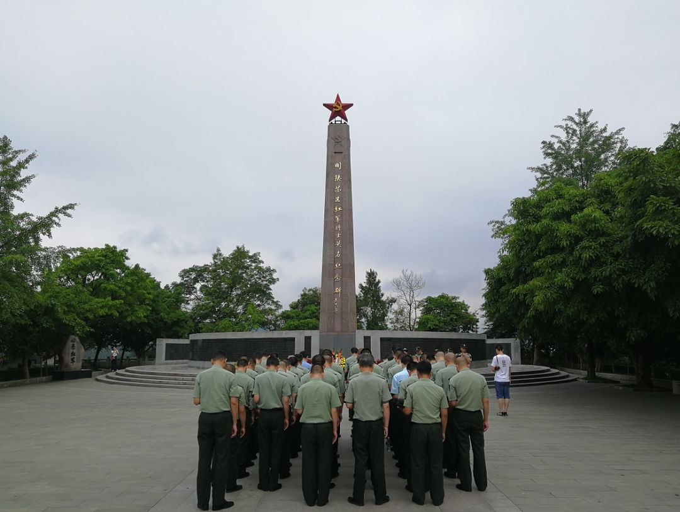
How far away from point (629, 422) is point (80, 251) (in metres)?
25.4

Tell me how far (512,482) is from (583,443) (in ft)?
9.87

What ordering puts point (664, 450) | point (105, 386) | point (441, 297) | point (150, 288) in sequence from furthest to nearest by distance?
point (441, 297)
point (150, 288)
point (105, 386)
point (664, 450)

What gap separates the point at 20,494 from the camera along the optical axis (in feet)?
17.3

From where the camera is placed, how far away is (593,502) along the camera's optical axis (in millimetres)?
4945

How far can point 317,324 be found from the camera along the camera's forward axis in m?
36.4

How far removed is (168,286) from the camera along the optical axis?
39281 mm

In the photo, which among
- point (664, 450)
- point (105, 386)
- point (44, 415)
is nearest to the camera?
point (664, 450)

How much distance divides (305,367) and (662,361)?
17166 millimetres

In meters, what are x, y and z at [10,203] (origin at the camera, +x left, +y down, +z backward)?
(11.48, -1.82, -17.03)

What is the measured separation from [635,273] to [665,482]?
5.63 meters

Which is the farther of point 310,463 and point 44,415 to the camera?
point 44,415

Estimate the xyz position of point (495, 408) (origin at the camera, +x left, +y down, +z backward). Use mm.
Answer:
(-3883, 3812, -12234)

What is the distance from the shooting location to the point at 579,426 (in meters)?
9.52

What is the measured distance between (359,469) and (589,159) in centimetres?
2451

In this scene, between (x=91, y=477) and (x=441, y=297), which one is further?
(x=441, y=297)

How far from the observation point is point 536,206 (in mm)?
14656

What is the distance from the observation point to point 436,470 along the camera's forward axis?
495 cm

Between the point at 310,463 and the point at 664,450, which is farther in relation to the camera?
the point at 664,450

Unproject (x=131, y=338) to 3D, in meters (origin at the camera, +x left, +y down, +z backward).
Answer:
(14.84, 5.88, -34.88)

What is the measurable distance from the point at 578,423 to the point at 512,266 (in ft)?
20.3

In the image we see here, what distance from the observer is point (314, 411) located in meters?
4.98

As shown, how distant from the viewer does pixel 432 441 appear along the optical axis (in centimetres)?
498
